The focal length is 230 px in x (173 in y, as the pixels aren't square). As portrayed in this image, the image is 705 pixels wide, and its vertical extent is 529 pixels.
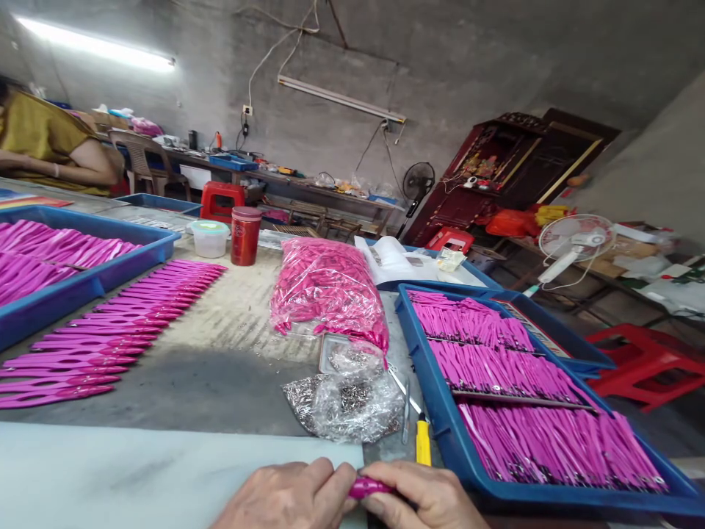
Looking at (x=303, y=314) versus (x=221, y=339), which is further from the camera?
(x=303, y=314)

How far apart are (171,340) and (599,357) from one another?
3.723 ft

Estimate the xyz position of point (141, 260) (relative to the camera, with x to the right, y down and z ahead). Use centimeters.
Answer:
(-42.1, -0.9, 44.1)

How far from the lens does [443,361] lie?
371 mm

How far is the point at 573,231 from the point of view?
1.663 m

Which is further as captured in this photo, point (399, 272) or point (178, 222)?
point (178, 222)

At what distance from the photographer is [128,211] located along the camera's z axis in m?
0.703

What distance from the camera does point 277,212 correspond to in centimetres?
271.4

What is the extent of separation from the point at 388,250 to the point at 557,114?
2.635 m

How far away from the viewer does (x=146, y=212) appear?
2.354ft

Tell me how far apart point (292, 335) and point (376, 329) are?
162 millimetres

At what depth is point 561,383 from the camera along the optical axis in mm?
395

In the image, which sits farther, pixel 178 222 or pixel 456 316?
pixel 178 222

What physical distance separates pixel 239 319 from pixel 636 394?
210.4 centimetres

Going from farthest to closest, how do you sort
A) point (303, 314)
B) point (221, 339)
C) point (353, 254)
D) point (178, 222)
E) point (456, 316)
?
point (178, 222)
point (353, 254)
point (456, 316)
point (303, 314)
point (221, 339)

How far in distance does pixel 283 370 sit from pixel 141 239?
508 mm

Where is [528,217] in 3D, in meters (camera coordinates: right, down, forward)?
(1.702, -0.597, 2.286)

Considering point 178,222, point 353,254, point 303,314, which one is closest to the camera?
point 303,314

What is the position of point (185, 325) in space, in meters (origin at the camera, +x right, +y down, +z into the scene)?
(-0.282, 0.137, 0.374)

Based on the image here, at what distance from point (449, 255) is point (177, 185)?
2885mm

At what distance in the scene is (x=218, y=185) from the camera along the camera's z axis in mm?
1939

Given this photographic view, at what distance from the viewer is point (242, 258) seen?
57.9 centimetres

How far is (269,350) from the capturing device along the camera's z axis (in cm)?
37.0
